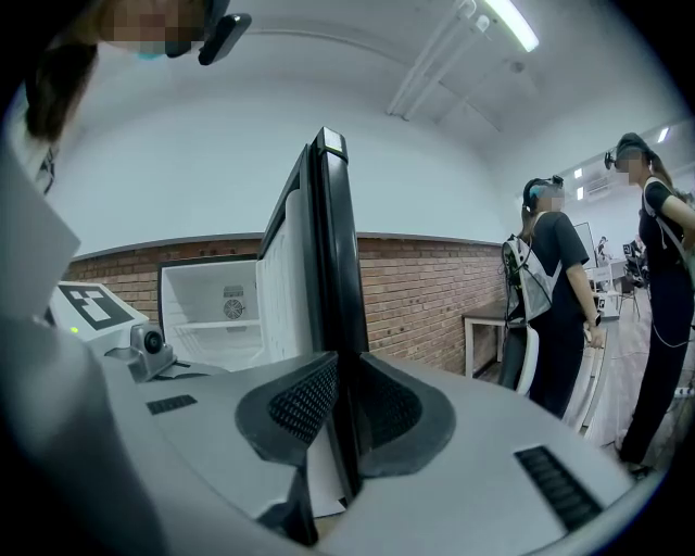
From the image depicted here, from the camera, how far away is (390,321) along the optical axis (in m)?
1.07

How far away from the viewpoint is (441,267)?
4.244ft

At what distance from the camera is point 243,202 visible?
2.539 ft

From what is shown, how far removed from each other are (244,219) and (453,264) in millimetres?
1628

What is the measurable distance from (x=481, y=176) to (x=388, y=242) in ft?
6.43

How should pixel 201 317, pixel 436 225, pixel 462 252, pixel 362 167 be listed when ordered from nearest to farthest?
pixel 201 317
pixel 362 167
pixel 436 225
pixel 462 252

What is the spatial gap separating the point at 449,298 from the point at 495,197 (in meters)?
1.84

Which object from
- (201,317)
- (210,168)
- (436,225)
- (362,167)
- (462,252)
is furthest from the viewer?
(462,252)

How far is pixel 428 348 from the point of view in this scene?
3.732 ft

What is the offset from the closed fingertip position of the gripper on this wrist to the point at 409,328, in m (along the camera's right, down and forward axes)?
(0.444, 0.345, 1.002)

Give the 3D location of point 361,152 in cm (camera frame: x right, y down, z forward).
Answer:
(9.0, -90.5, 107.1)

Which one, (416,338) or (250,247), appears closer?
(250,247)

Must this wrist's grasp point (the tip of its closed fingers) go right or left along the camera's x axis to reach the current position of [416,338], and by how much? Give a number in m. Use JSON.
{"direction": "right", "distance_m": 0.503}

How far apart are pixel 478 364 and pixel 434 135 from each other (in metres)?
2.60

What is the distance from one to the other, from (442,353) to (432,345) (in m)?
0.15

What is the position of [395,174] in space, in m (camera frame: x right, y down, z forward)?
(0.364, -0.771, 1.145)

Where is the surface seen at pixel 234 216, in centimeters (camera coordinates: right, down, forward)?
(-61.4, -30.2, 74.9)

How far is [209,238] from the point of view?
0.71m

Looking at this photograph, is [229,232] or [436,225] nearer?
[229,232]

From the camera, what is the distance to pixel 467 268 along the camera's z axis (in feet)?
4.66

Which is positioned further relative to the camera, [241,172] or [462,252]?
[462,252]

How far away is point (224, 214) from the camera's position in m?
0.73

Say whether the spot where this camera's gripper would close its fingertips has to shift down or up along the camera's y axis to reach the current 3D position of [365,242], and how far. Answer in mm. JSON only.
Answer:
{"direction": "up", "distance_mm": 259}

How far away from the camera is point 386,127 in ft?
3.99

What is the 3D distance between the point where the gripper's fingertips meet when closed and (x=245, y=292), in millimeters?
674

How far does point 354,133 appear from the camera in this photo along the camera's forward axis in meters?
1.08

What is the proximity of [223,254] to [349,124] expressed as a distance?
1.36 m
